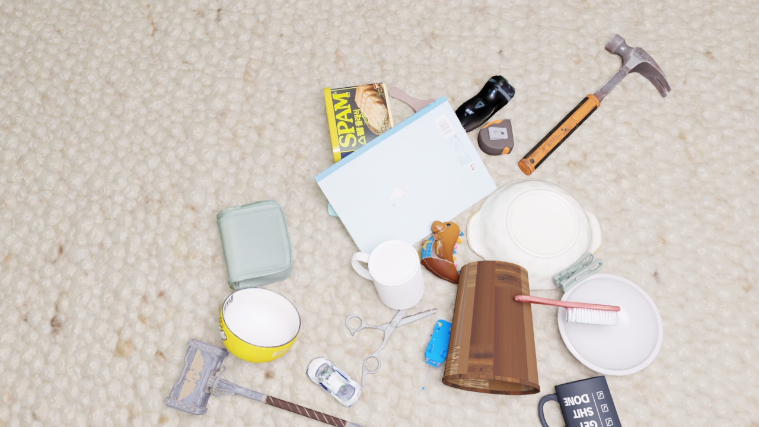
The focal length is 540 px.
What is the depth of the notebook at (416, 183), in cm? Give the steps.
Edge pixels: (342, 224), (472, 143)
Actual size across the line of sight ~ 24.6 cm
Apparent size = sqrt((472 - 342)**2 + (224 - 143)**2) = 153 px
Depth = focal length * actual size / apparent size = 540 * 24.6 / 153 = 86.8 cm
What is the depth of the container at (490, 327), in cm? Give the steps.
Edge pixels: (490, 261), (490, 393)
Actual size across the line of sight ~ 19.1 cm
Apparent size = 393 - 261 = 132 px
Depth = focal length * actual size / apparent size = 540 * 19.1 / 132 = 78.1 cm
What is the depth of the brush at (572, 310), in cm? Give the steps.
Edge pixels: (515, 300), (618, 313)
Actual size across the line of sight ~ 14.4 cm
Apparent size = sqrt((618 - 515)**2 + (313 - 300)**2) = 104 px
Depth = focal length * actual size / apparent size = 540 * 14.4 / 104 = 74.8 cm
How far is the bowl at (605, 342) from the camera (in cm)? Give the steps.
Edge pixels: (557, 325), (662, 325)
Actual size across the line of sight ~ 15.7 cm
Apparent size = 662 - 557 = 105 px
Depth = focal length * actual size / apparent size = 540 * 15.7 / 105 = 80.7 cm
